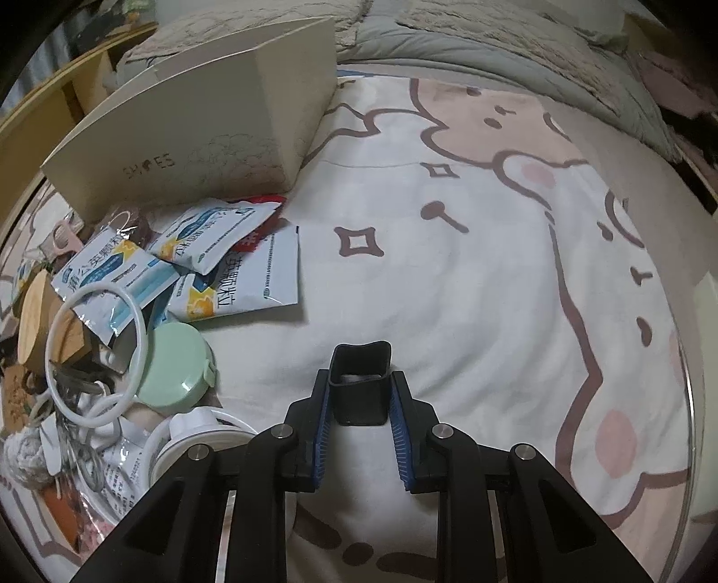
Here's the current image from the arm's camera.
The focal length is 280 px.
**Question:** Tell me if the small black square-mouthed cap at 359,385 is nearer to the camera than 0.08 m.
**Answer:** No

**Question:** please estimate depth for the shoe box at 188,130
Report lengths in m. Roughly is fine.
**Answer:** 0.13 m

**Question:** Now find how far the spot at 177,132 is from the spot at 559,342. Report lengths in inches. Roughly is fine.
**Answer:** 11 in

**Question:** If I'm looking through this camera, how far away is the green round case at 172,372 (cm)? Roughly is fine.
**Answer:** 11 cm

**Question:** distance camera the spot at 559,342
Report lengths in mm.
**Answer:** 129 mm

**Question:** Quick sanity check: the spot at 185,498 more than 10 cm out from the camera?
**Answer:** No

